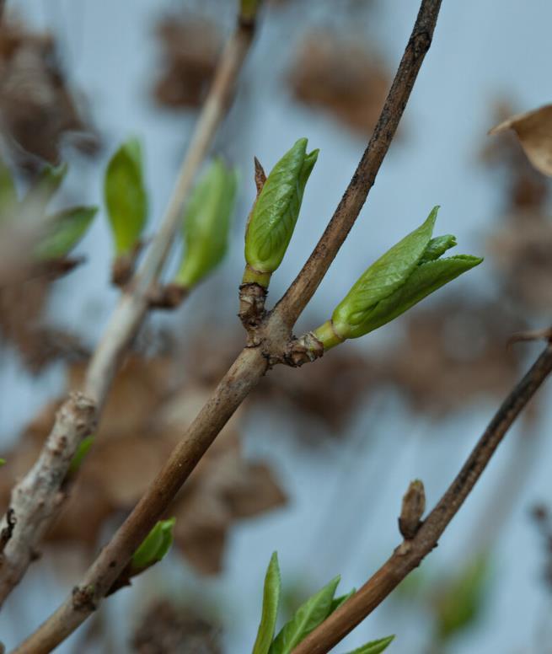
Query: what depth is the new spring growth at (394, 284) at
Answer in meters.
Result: 0.218 meters
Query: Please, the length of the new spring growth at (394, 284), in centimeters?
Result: 2.7 centimeters
